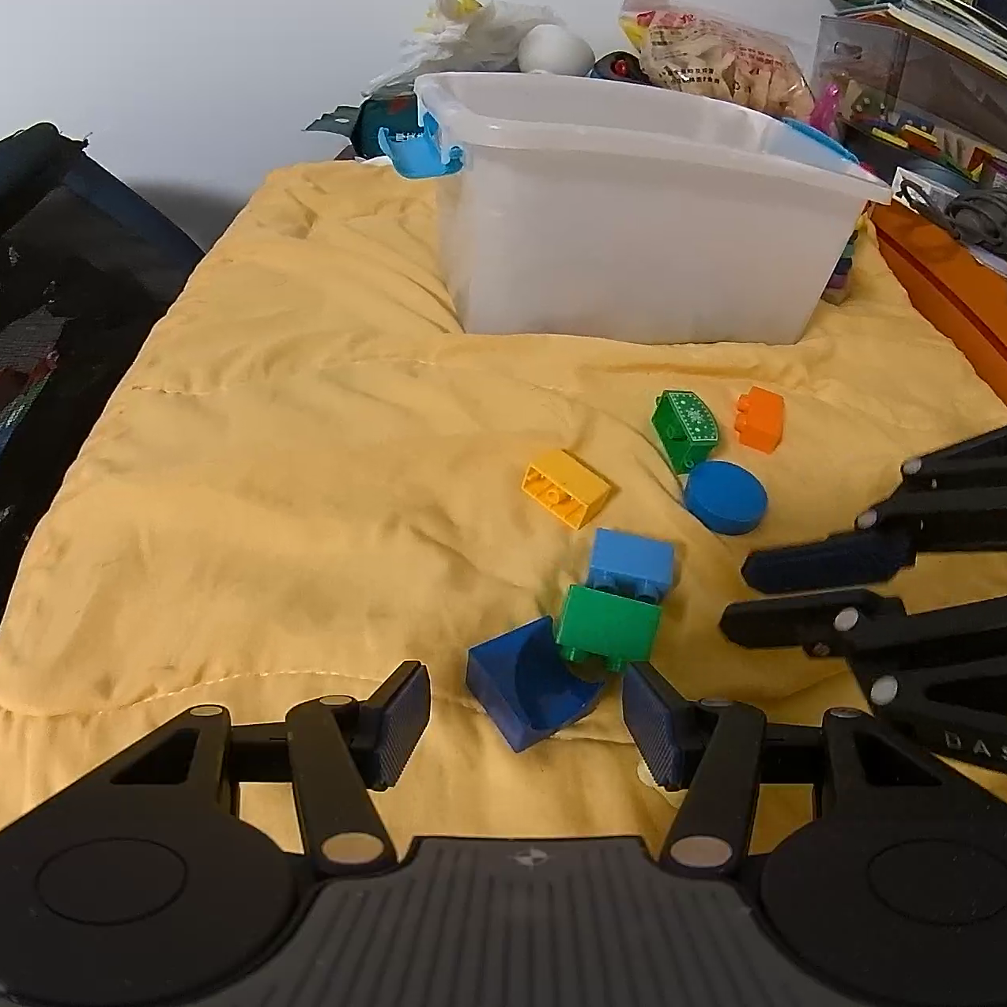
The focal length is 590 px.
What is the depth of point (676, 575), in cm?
22.2
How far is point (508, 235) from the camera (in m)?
0.25
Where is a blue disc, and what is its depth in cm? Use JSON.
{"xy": [729, 502], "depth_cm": 24.4}
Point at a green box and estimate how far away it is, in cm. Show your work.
Position in the image: (611, 627)
Opposite edges: (560, 619), (653, 643)
Size in pixels = √((653 − 560)² + (643 − 619)²) = 96 px
Real size ≈ 3.0 cm
Depth = focal length × real size ÷ size in pixels = 590 × 3.0 ÷ 96 = 18.4 cm
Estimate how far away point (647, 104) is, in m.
0.33
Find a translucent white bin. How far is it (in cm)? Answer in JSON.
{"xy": [602, 205], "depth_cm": 24.4}
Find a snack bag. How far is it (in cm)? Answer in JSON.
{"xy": [703, 52], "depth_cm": 48.1}
